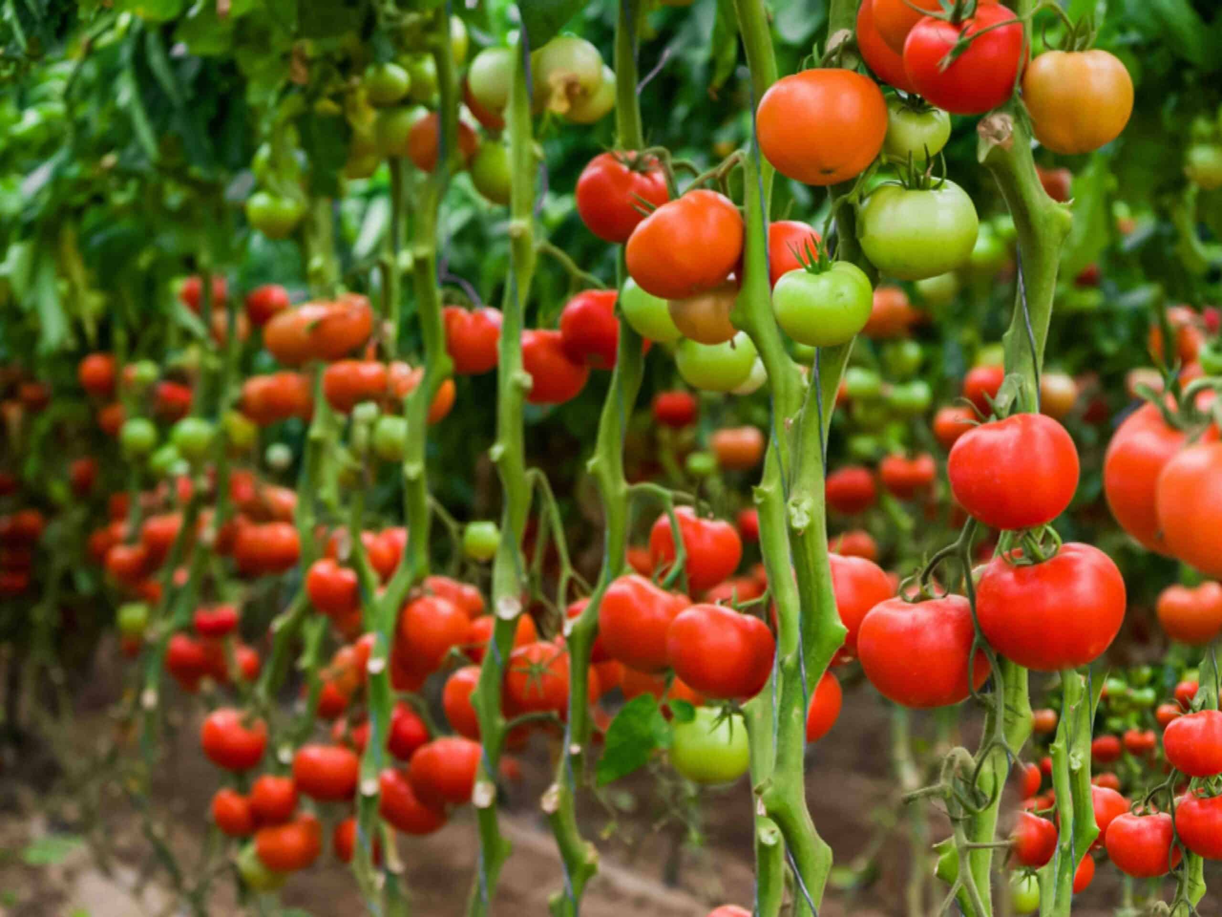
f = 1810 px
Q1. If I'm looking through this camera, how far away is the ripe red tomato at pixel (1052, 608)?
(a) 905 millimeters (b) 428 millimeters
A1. (a)

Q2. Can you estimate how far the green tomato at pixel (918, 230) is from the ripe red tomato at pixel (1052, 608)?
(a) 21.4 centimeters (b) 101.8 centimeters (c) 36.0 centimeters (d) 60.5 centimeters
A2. (a)

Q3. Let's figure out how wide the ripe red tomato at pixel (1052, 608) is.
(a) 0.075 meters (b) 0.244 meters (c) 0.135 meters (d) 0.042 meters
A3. (a)

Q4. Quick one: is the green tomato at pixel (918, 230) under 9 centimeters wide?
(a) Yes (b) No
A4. (a)

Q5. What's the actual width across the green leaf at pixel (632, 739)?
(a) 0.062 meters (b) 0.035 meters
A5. (b)

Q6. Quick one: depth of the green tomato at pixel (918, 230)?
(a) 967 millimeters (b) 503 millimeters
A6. (a)

